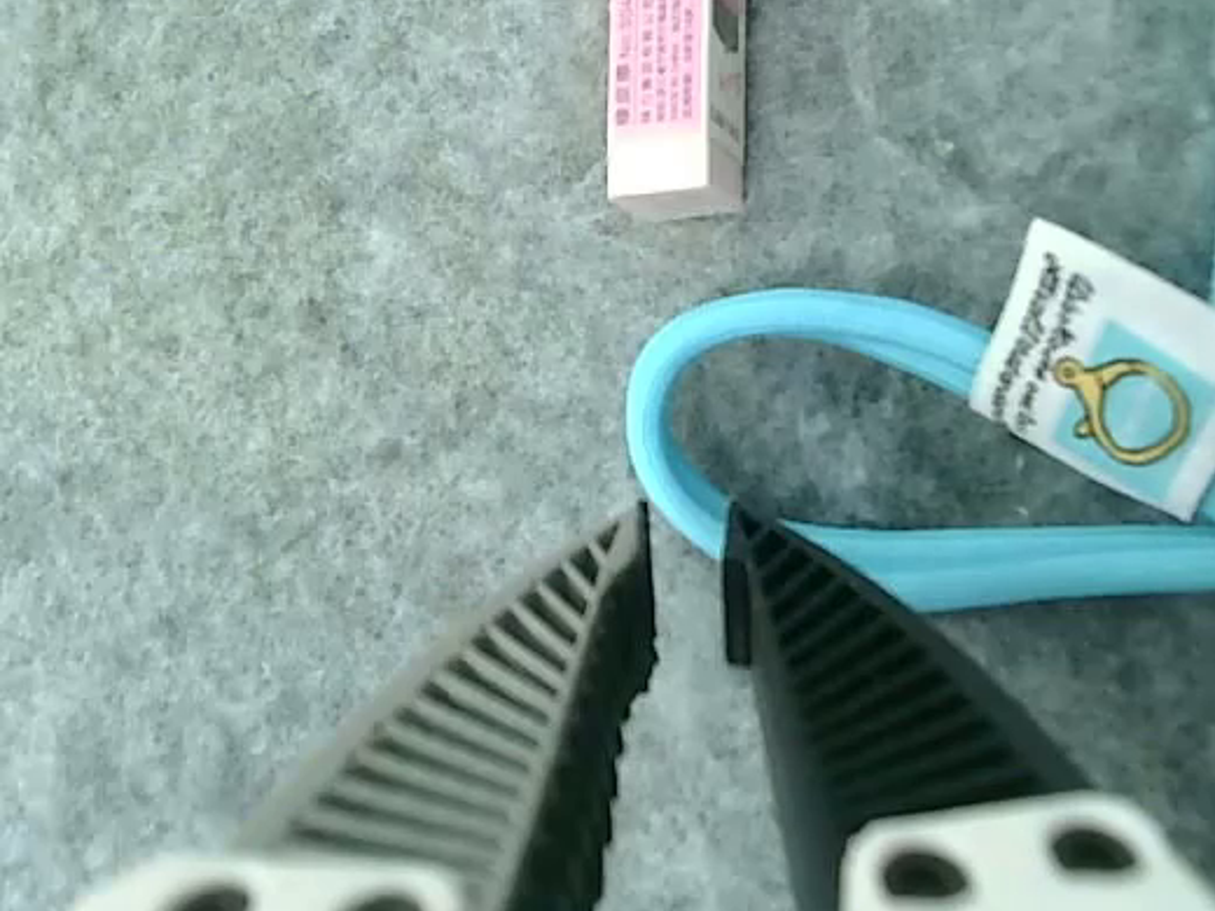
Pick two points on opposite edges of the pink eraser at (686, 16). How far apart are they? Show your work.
True size ≈ 1.9 cm
Opposite edges: (608, 16), (746, 16)
Size in the image = 746 − 608 = 138 px
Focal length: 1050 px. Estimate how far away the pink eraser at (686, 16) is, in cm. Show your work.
Depth = focal length × true size / size in the image = 1050 × 1.9 / 138 = 14.5 cm
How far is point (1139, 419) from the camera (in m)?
0.12
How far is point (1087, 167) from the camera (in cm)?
13.4
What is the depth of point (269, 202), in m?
0.18
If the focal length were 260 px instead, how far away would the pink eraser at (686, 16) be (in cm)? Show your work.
Depth = focal length × true size / size in the image = 260 × 1.9 / 138 = 3.6 cm
